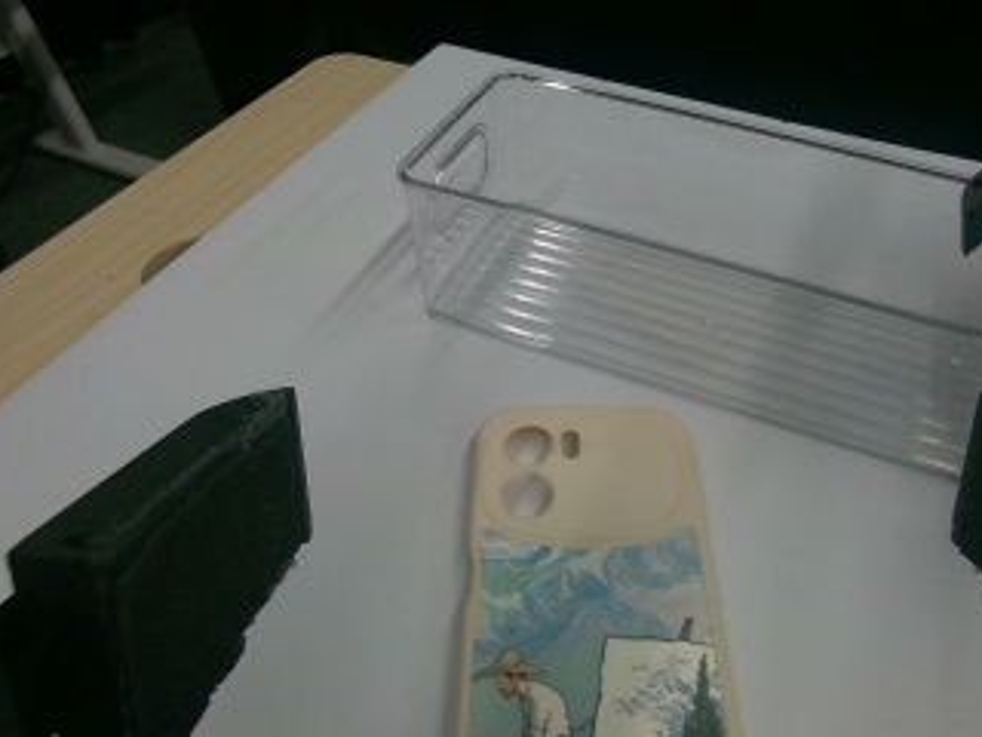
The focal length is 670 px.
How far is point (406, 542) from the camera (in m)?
0.232
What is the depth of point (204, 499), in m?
0.064
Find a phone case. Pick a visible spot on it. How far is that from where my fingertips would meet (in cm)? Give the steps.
Where the fingertips would meet: at (628, 413), depth: about 11.4 cm
Phone case: at (596, 600), depth: about 20.9 cm
Forward = object depth - fingertip depth = 20.9 - 11.4 = 9.5 cm
Right of the fingertips: about -0.2 cm
Down from the fingertips: about 6.5 cm
Straight-line distance = sqrt(forward^2 + right^2 + down^2) = sqrt(9.5^2 + (-0.2)^2 + 6.5^2) = 11.5 cm
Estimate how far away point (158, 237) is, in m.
0.360
